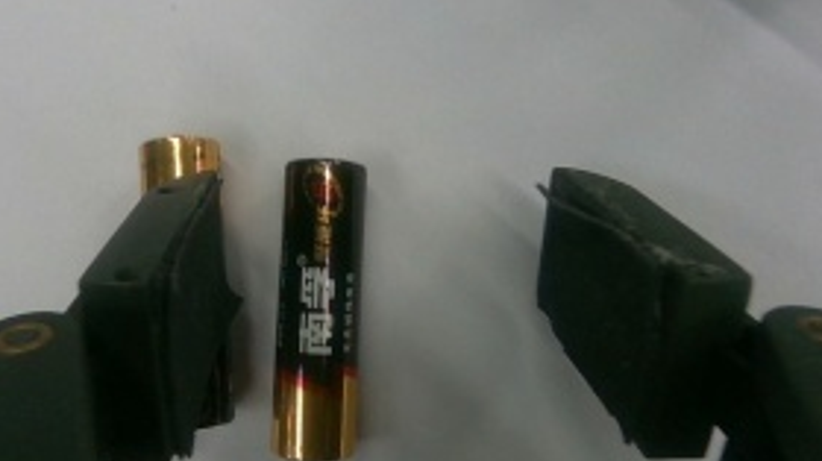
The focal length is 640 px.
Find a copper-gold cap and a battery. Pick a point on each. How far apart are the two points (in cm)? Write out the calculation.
Copper-gold cap: pixel (174, 157), depth: about 10.6 cm
Battery: pixel (327, 180), depth: about 10.5 cm
Offset in the image plane: about 2.6 cm
Depth offset = 10.6 - 10.5 = 0.1 cm
Distance = sqrt(offset in the image plane^2 + depth offset^2) = sqrt(2.6^2 + 0.1^2) = 2.6 cm
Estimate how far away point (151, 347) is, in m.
0.069
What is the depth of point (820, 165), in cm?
10.8
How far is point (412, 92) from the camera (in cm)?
11.7
